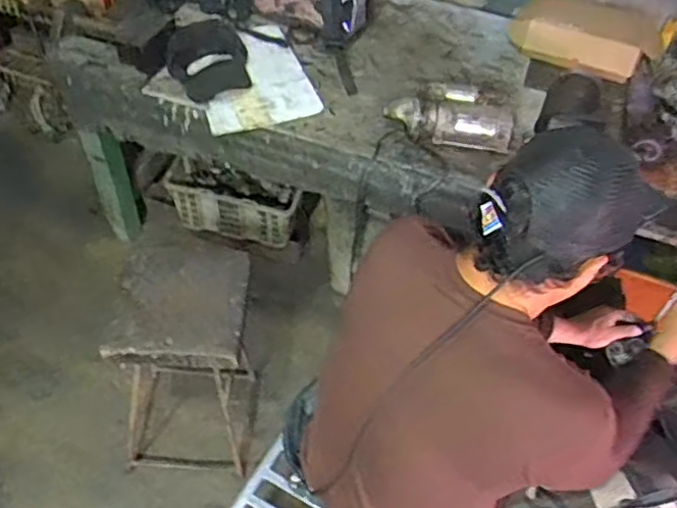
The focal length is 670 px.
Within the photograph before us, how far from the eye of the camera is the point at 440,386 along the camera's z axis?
2.820ft

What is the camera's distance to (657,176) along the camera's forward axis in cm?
157.6

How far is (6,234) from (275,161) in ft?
3.137

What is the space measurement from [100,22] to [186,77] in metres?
0.296

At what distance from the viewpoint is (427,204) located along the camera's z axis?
1437mm

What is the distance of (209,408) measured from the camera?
1.658 meters

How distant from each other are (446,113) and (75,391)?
1.125 meters

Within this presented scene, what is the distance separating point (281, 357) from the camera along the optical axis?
182.4 centimetres

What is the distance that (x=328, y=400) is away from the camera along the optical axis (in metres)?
1.054

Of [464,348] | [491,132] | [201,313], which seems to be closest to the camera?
[464,348]

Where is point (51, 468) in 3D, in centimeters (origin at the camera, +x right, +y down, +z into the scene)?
(-66.2, 49.5, 153.3)

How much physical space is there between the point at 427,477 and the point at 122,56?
3.862ft

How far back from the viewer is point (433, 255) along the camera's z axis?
2.974 ft

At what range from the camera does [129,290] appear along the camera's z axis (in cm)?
125.4

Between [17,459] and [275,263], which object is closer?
[17,459]

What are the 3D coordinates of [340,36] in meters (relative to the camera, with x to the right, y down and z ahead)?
(0.004, -0.558, 1.706)

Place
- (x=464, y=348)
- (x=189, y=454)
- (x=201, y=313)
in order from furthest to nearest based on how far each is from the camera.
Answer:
(x=189, y=454)
(x=201, y=313)
(x=464, y=348)

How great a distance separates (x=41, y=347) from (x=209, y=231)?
1.771 feet

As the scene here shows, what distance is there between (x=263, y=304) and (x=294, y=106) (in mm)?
619

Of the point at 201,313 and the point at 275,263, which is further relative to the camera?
the point at 275,263

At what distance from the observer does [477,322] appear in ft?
2.705

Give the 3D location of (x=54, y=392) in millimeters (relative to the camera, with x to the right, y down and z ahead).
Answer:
(-714, 347, 1672)

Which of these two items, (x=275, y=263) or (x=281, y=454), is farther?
(x=275, y=263)
